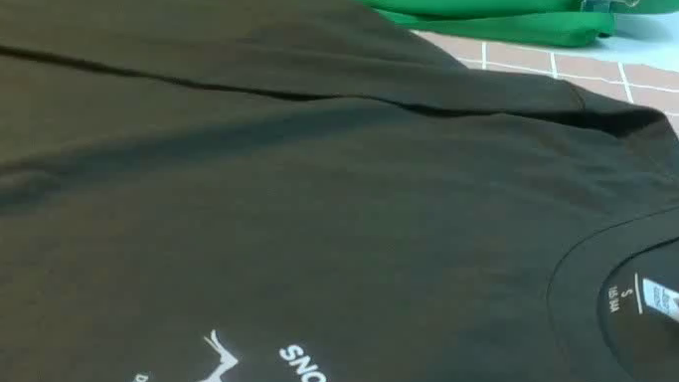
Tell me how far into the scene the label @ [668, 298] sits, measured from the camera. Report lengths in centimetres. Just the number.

39.3

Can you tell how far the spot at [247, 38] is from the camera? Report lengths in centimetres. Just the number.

58.6

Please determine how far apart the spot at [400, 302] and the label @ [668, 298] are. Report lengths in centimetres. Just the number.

12.3

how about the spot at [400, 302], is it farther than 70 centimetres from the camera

no

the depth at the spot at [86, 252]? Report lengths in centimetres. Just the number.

38.7

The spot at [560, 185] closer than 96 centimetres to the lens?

yes

